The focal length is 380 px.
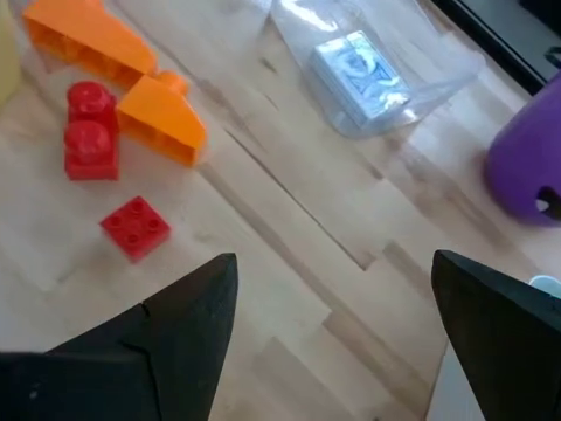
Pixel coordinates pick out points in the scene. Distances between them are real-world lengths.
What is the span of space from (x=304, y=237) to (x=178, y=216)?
0.098 m

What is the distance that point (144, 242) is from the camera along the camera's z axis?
0.255 metres

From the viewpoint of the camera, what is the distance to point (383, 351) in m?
0.287

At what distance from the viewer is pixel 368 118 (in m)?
0.347

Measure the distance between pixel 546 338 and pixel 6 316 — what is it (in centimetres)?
27.6

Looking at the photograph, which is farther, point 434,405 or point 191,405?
point 434,405

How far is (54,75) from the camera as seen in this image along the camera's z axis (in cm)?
30.7

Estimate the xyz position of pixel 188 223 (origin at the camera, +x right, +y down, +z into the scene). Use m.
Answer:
(-0.067, 0.010, 0.288)

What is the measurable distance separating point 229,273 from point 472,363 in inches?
2.44

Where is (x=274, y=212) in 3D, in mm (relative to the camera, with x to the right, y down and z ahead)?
(-5, 1, 309)

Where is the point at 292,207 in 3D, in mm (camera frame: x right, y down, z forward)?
(11, -2, 315)

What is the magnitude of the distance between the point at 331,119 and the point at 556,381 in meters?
0.321

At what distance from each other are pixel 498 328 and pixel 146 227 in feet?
0.735

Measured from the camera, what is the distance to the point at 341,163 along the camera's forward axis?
346 millimetres

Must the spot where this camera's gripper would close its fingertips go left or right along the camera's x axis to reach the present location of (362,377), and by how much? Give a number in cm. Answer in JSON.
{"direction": "right", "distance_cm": 4.2}

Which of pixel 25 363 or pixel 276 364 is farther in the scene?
pixel 276 364

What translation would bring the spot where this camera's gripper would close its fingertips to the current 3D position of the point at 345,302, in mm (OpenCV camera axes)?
(32, 53, 186)

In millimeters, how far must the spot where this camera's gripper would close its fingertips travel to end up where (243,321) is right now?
178

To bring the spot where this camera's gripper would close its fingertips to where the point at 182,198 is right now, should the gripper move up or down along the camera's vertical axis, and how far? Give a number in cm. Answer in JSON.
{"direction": "up", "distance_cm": 2.7}

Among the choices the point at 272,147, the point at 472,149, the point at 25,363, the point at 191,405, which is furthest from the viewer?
the point at 472,149

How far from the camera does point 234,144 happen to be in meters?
0.324

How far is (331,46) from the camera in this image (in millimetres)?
367

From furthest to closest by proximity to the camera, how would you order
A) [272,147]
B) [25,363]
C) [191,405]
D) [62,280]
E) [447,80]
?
1. [447,80]
2. [272,147]
3. [62,280]
4. [191,405]
5. [25,363]

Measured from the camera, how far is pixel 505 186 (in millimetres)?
357

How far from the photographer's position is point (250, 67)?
36.1cm

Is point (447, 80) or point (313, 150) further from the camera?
point (447, 80)

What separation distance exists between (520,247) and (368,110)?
0.668ft
